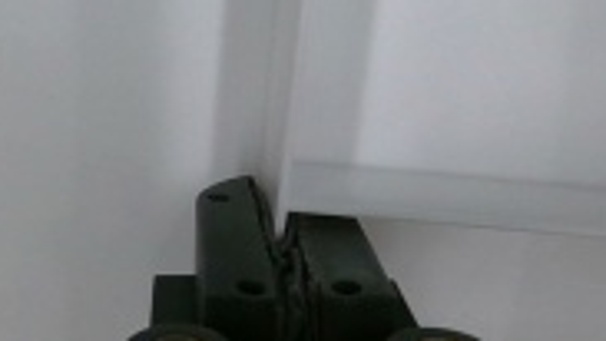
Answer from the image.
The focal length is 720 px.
[request] Looking at this photo, what's the depth of the point at [488, 276] (m)? Answer in a sentence.
[reply] The distance from the camera to the point at [488, 276] is 0.165 m.
[request] Please estimate how far the point at [243, 54] lies from the point at [478, 289]. Answer in m. Answer in a sentence.
[reply] distance from the point at [243, 54] to the point at [478, 289] is roughly 0.075 m
[request] What's farther from the viewpoint: the point at [478, 289] or the point at [432, 34]? Answer in a sentence.
[reply] Of the point at [478, 289] and the point at [432, 34], the camera is farther from the point at [478, 289].
[request] Depth to the point at [243, 54], please. Answer in m. Answer in a sentence.
[reply] Seen from the camera, the point at [243, 54] lies at a depth of 0.138 m.
[request] In terms of distance from the camera, does the point at [153, 144] exceed the point at [528, 302]? (yes/no)
[reply] no
[request] Give the depth of the point at [541, 41] relative to the camera. Answer in m. Answer in a sentence.
[reply] The depth of the point at [541, 41] is 0.146 m.
